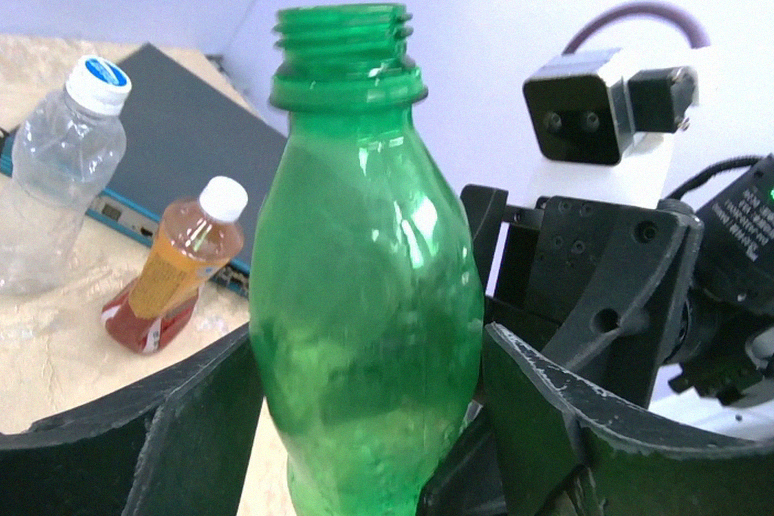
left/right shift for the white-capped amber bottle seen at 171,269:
6.3 inches left.
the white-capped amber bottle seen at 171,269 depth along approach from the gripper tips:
5.7 inches.
